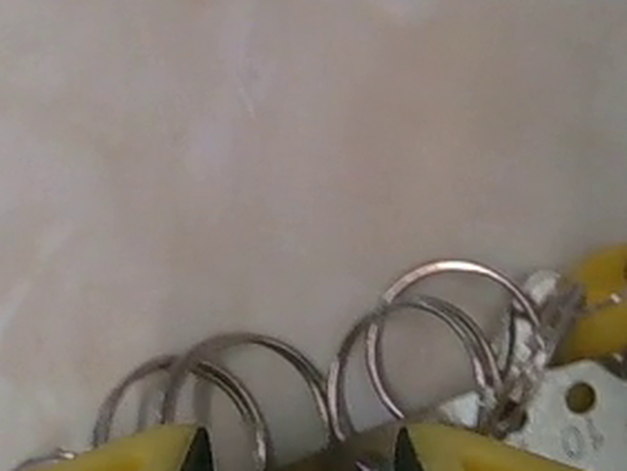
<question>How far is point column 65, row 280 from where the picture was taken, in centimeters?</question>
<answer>11.5 centimeters</answer>
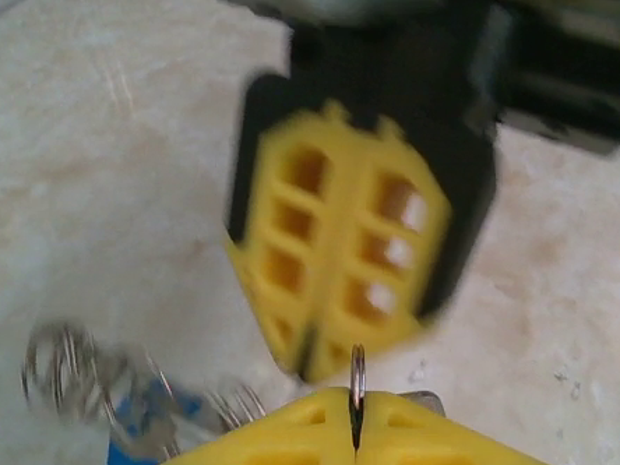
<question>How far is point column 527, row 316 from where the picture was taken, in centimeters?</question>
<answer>29.1 centimeters</answer>
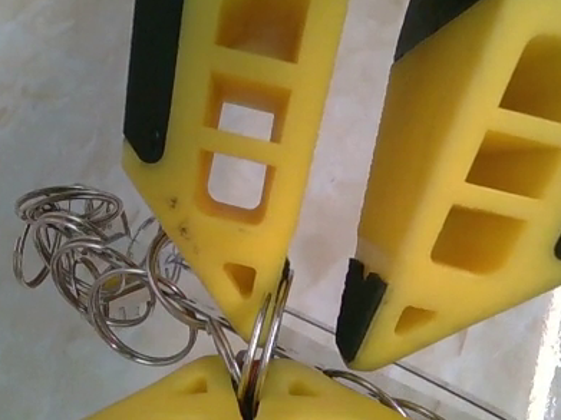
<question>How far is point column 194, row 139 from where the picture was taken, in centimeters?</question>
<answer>7.6 centimeters</answer>
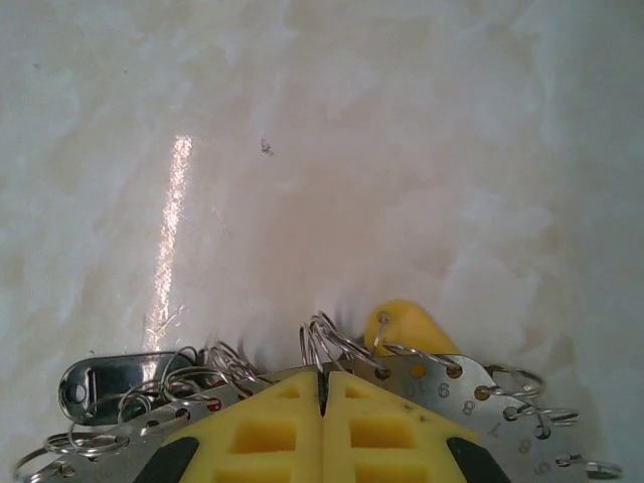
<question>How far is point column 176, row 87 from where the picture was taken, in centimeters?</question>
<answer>14.6 centimeters</answer>
